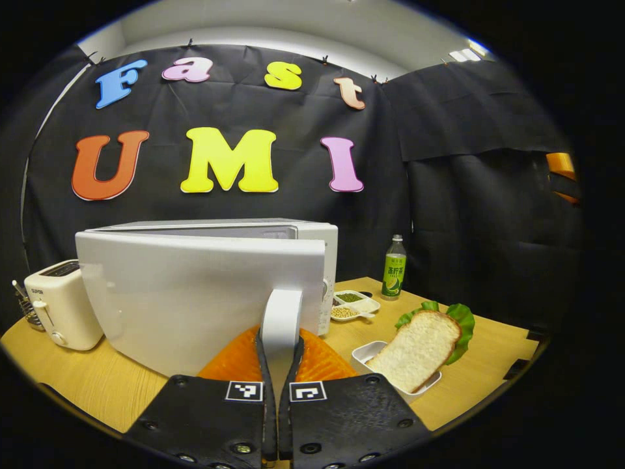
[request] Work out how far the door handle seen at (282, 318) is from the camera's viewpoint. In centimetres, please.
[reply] 11.6
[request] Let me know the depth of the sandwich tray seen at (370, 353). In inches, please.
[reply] 11.1
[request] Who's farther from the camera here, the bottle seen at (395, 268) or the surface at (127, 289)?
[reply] bottle seen at (395, 268)
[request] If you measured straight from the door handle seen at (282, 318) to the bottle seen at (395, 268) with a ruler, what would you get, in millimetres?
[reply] 497
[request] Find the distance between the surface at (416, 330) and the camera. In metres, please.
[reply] 0.234
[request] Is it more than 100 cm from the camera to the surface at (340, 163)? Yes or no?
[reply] no
